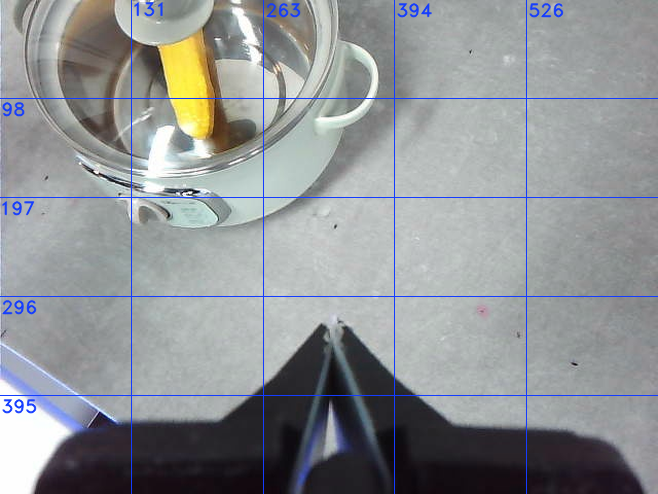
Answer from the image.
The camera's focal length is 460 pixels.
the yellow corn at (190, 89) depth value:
14 inches
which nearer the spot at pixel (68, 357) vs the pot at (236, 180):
the pot at (236, 180)
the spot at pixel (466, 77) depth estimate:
19 inches
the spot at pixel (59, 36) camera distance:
14 inches
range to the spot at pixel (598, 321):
17 inches
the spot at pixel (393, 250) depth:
18 inches
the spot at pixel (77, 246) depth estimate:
18 inches
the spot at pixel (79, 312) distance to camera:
17 inches
